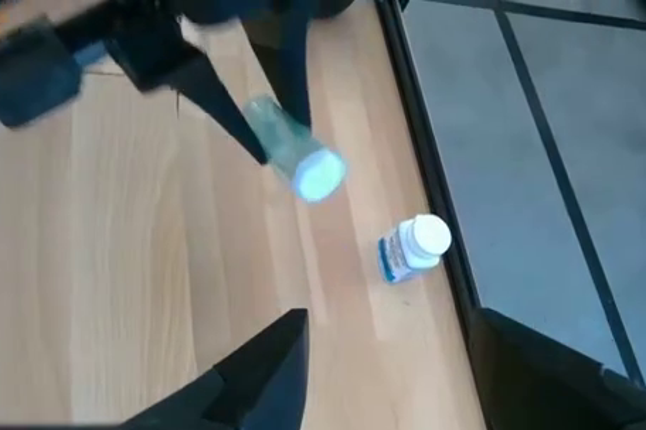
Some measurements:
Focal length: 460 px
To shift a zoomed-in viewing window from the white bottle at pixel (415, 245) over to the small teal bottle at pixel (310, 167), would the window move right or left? left
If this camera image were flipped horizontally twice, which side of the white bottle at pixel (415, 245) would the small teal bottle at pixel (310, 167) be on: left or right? left
